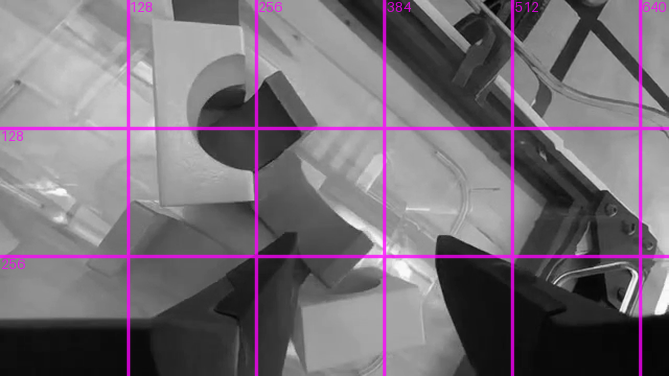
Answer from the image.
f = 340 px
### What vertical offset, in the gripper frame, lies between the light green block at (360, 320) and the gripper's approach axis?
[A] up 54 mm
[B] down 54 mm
B

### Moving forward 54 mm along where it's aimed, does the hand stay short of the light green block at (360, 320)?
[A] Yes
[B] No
B

